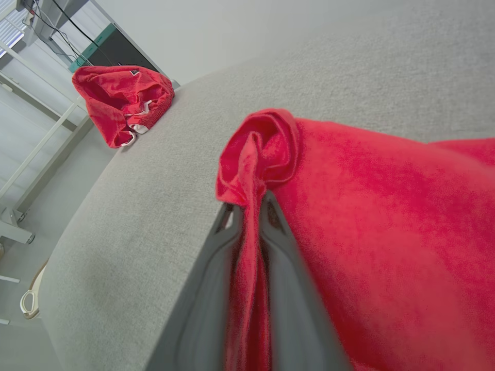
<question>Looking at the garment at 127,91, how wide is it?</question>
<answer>147 millimetres</answer>
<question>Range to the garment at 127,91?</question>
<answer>452 millimetres</answer>
